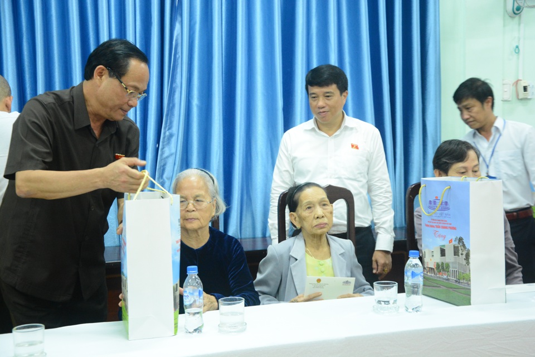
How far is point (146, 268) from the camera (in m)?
1.184
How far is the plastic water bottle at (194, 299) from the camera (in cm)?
129.7
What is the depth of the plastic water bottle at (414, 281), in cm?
147.6
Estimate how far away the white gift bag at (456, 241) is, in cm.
143.8
